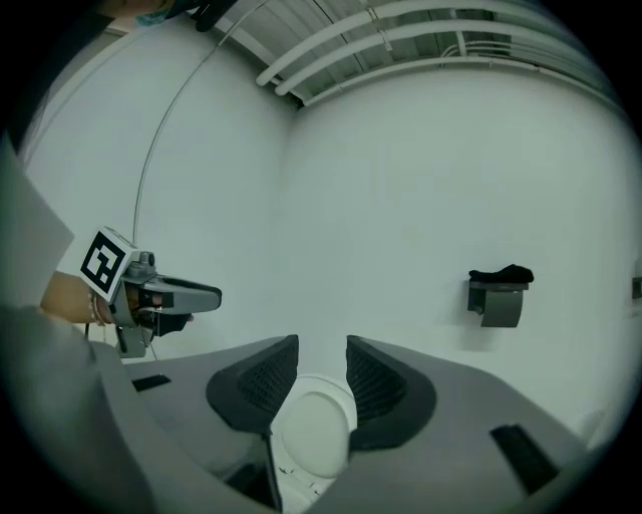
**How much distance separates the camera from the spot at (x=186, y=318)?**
roughly 0.177 meters

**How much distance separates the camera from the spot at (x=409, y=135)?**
roughly 0.587 meters

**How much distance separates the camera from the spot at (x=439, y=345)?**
roughly 0.417 meters

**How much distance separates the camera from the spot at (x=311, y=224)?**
roughly 0.841 meters

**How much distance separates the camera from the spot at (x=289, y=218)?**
roughly 0.958 meters

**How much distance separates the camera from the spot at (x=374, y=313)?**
roughly 0.576 meters

